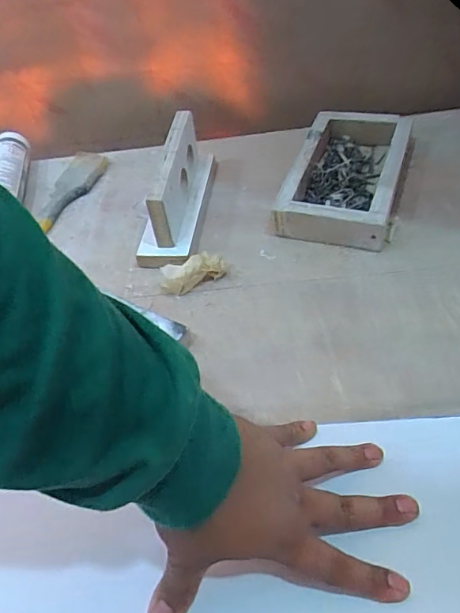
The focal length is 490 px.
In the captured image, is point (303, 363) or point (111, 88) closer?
point (303, 363)

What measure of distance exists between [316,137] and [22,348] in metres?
0.50

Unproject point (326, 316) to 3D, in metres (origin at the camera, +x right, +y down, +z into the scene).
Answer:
(0.092, 0.009, 0.472)

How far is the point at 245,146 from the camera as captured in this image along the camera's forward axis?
0.66m

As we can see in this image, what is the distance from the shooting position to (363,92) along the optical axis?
71.3 cm

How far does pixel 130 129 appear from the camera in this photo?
0.76 meters

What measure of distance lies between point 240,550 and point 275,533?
2.3 cm

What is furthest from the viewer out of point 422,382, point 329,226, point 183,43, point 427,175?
point 183,43

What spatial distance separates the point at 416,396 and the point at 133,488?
0.861 ft

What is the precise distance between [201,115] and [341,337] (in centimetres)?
44.9

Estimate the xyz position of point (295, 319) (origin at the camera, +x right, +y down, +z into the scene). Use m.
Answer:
(0.064, 0.013, 0.475)

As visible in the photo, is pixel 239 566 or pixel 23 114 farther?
pixel 23 114

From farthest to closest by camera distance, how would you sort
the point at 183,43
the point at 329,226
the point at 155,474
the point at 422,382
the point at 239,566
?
the point at 183,43
the point at 329,226
the point at 422,382
the point at 239,566
the point at 155,474

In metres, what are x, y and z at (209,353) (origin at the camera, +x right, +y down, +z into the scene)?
(-0.018, 0.043, 0.449)

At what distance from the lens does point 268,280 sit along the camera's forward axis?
513 millimetres

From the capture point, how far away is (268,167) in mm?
622

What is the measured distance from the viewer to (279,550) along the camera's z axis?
0.28 metres

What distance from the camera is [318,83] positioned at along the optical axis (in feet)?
2.35

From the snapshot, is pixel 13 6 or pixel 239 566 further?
pixel 13 6

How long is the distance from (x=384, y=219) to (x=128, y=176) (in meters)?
0.35

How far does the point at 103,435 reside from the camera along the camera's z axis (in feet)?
0.70

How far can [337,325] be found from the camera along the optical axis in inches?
18.21

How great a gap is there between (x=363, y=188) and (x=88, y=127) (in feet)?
1.44
